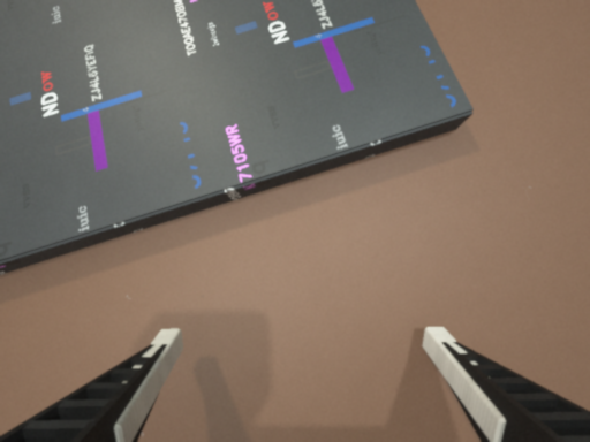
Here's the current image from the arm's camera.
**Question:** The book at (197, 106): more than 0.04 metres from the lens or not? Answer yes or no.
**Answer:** Yes.

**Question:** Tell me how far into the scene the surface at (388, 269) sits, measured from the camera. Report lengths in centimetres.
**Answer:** 9.7 centimetres.

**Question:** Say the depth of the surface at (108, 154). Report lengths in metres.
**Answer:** 0.100 metres.

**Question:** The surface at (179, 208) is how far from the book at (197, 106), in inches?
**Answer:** 1.7 inches.

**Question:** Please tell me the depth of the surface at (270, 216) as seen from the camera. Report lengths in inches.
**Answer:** 4.1 inches.

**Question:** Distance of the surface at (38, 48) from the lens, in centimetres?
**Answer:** 11.4 centimetres.

